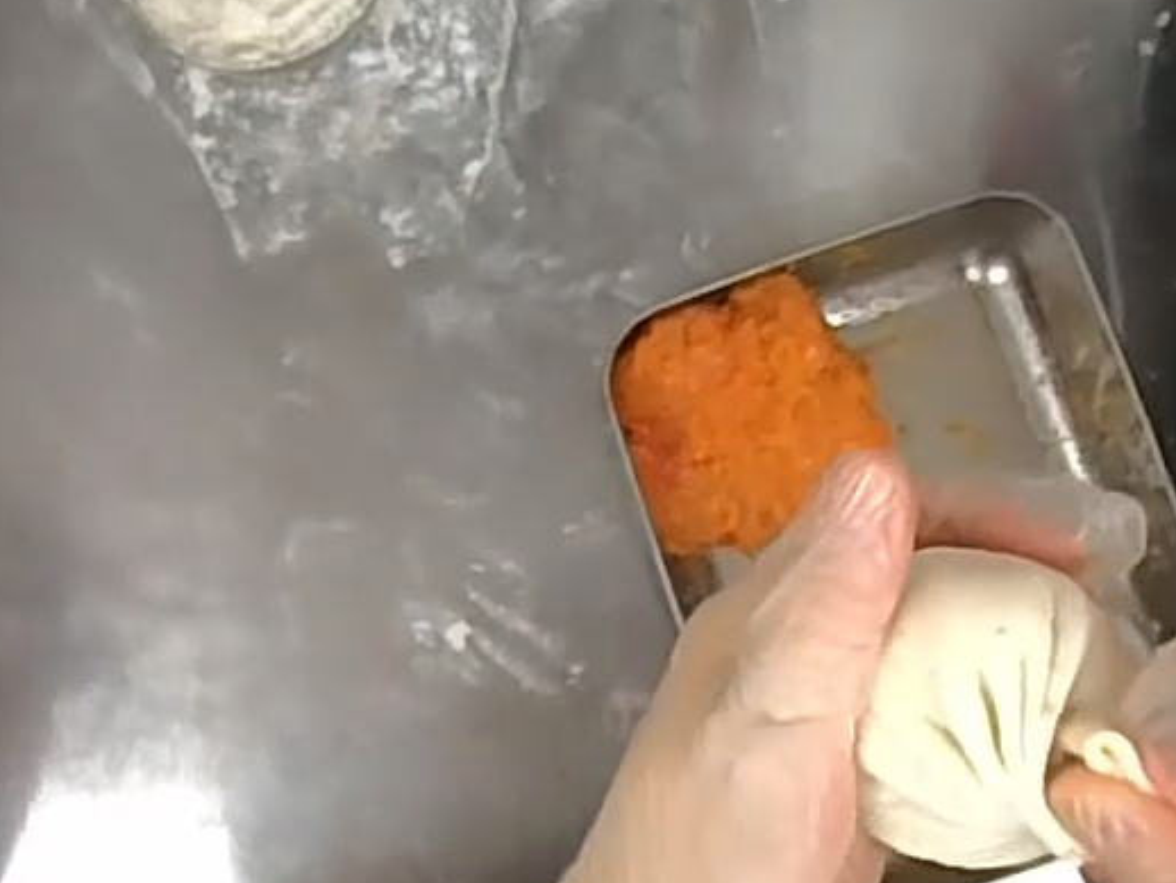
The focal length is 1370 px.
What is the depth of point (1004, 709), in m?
0.230
